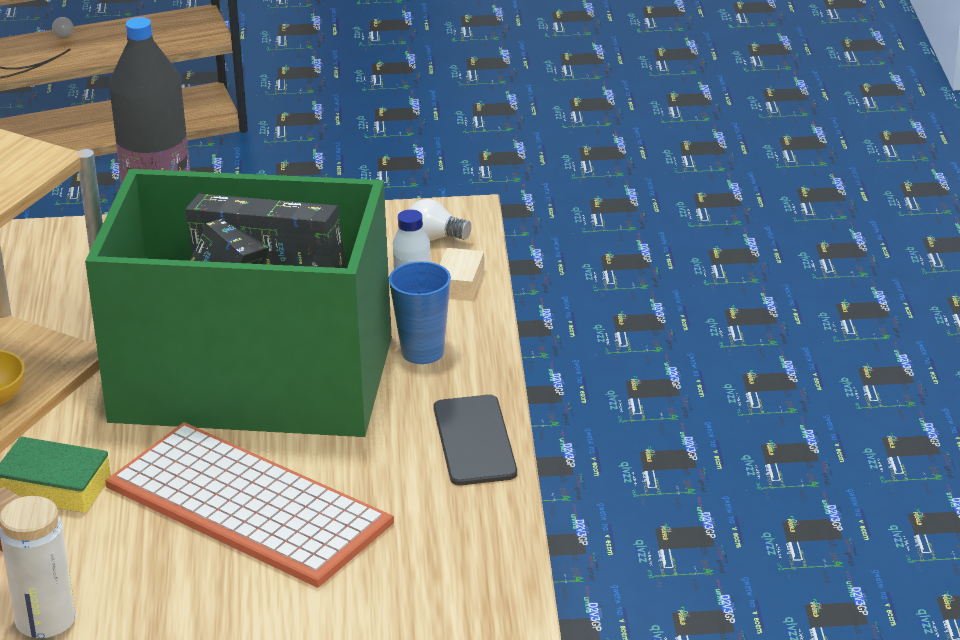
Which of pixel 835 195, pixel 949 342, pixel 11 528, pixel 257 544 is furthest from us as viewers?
pixel 835 195

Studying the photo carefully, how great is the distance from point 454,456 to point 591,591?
0.807 m

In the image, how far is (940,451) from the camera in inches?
143.61

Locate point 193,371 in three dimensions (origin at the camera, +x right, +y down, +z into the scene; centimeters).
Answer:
(-32.2, 5.8, 266.8)

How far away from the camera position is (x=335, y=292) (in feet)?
8.481

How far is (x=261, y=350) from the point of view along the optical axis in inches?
103.97

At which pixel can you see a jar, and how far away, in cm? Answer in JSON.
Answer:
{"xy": [37, 567], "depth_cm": 236.1}

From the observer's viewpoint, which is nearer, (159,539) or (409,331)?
(159,539)

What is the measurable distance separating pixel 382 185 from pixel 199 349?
285 millimetres

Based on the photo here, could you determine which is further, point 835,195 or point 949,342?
point 835,195

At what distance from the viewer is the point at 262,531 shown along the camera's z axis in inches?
99.54

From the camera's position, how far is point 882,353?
152.27 inches

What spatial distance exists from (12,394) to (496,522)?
1.928 feet

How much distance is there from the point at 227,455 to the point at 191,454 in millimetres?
41

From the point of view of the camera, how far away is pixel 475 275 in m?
2.918

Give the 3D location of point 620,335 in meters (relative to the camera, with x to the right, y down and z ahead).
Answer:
(0.232, 0.026, 3.926)

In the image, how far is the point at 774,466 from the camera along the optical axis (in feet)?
11.894

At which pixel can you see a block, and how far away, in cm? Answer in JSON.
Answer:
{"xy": [463, 272], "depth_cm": 291.9}

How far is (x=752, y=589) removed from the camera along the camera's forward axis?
133.43 inches
